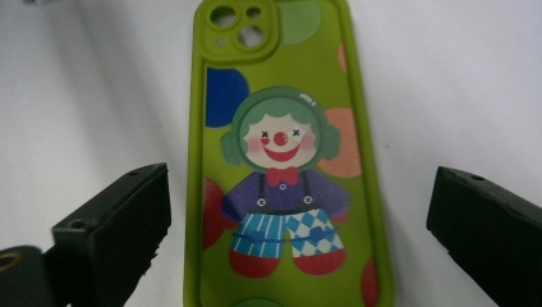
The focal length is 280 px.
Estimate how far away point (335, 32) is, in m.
0.128
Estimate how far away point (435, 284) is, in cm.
10.6
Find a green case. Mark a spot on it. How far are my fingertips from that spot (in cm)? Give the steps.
Where the fingertips would meet: at (292, 169), depth ≈ 11.2 cm
Green case: at (286, 246), depth ≈ 10.1 cm
Forward = object depth − fingertip depth = 10.1 − 11.2 = -1.1 cm
Right of the fingertips ≈ -0.3 cm
Down from the fingertips ≈ 2.7 cm
Straight-line distance = √(forward² + right² + down²) = √((-1.1)² + (-0.3)² + 2.7²) = 2.9 cm
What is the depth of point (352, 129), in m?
0.114
